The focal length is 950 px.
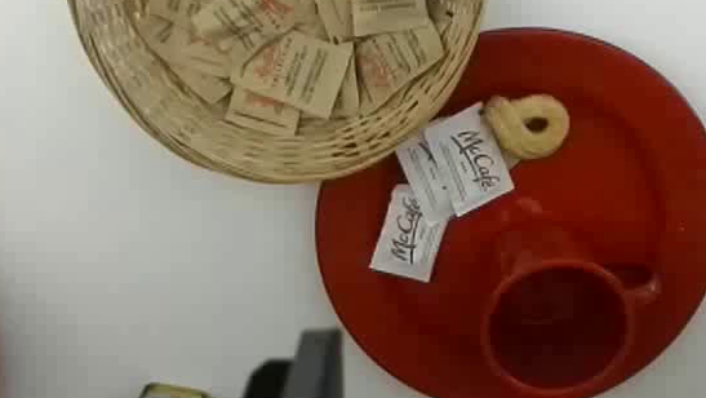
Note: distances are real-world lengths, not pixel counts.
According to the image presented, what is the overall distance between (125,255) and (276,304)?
10.6cm

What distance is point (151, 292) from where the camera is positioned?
655mm

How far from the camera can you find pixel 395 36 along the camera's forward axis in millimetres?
544

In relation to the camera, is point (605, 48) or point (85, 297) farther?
point (85, 297)

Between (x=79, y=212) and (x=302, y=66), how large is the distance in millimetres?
196

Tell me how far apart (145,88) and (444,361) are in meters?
0.27

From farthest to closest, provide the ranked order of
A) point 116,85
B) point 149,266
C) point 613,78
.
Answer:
1. point 149,266
2. point 613,78
3. point 116,85

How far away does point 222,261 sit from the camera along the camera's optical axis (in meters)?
0.65

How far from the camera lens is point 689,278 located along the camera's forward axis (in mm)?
618

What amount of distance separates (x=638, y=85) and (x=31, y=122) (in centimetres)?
38.4

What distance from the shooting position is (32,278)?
658mm

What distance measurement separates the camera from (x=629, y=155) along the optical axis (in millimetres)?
603

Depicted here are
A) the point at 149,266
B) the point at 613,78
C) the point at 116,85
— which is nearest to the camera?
the point at 116,85

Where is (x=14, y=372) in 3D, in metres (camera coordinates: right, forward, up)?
(-0.238, 0.682, -0.124)

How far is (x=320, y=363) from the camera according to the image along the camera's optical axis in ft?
0.47

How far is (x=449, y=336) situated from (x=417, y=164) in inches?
4.94

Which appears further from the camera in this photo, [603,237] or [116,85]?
[603,237]

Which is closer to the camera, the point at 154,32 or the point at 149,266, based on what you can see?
the point at 154,32

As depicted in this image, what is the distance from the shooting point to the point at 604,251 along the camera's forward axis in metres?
0.62

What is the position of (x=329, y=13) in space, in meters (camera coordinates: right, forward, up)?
(-0.012, 0.542, 0.103)

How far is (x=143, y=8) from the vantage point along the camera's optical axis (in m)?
0.54

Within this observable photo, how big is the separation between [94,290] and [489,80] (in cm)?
30.2

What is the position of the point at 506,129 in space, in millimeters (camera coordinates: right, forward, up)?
(97, 595, 43)
